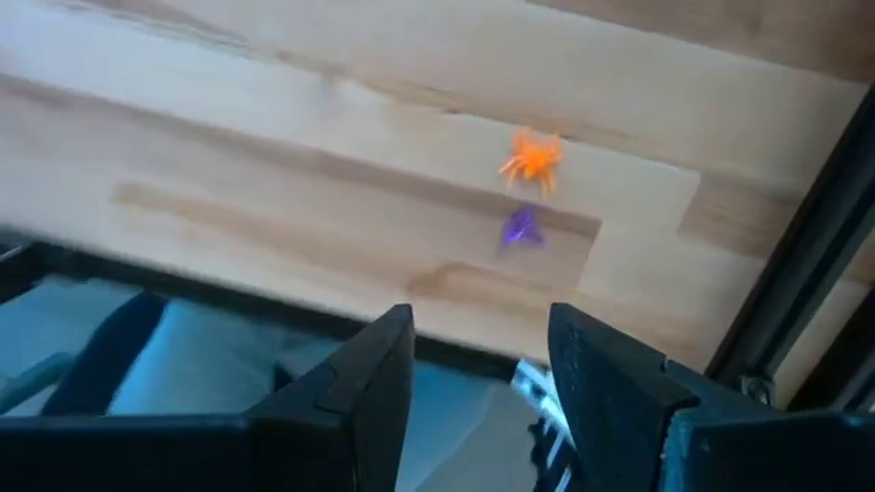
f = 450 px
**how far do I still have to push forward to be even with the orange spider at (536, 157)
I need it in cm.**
12.8 cm.

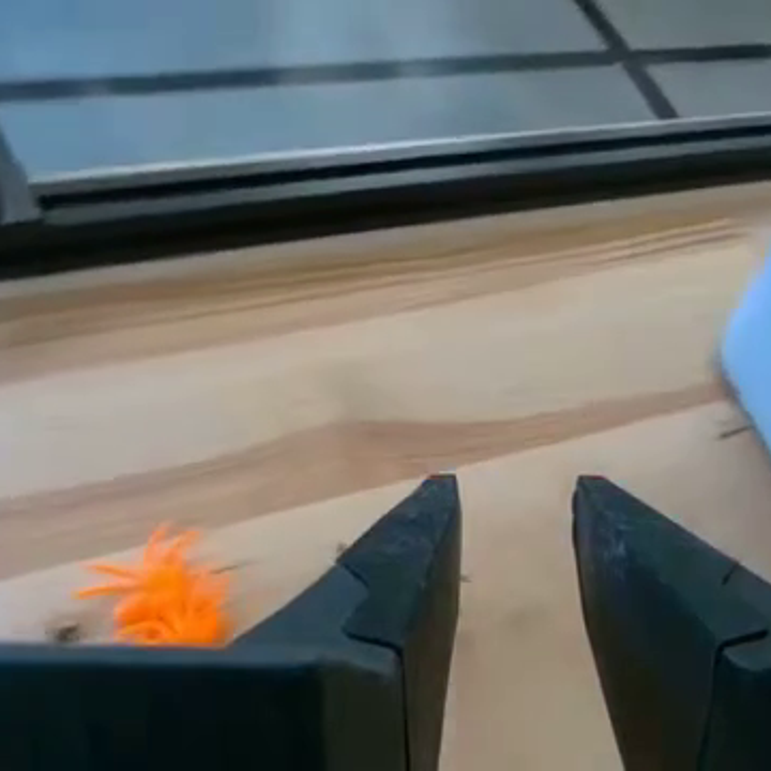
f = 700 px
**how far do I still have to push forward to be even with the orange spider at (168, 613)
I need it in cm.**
4.1 cm.

